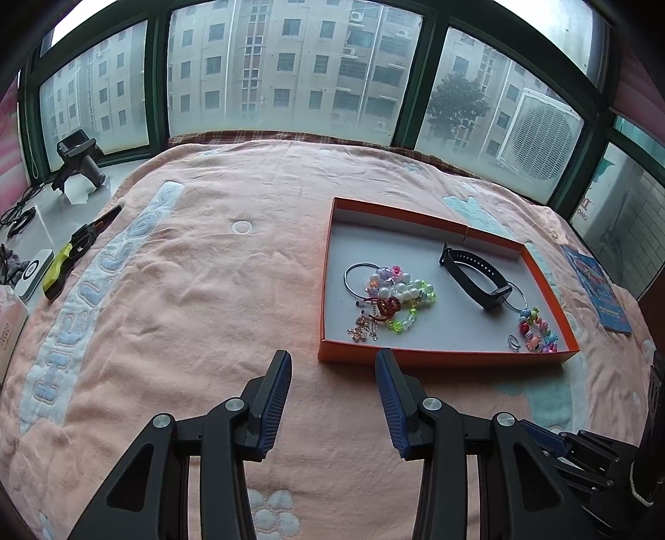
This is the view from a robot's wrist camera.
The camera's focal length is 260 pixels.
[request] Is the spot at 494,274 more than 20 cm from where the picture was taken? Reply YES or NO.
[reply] YES
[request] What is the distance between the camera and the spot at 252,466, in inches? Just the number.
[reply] 4.9
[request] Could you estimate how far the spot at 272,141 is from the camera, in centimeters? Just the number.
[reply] 45.3
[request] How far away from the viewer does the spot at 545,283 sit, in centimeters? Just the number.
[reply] 26.0
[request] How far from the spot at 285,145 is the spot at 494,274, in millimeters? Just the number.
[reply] 447
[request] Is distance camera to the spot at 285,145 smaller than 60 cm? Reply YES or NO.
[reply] YES
